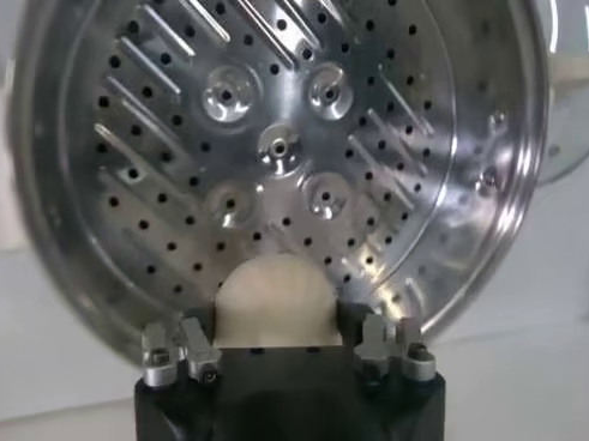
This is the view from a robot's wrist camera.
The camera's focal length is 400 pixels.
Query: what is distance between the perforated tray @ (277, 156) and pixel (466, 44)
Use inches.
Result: Around 5.9in.
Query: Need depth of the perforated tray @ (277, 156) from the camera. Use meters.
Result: Around 0.278m.
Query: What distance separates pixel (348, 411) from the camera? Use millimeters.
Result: Around 130mm.
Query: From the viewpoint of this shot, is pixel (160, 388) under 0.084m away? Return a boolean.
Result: False
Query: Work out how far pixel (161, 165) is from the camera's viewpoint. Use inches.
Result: Around 10.0in.
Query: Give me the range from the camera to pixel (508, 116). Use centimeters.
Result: Around 27.7cm.
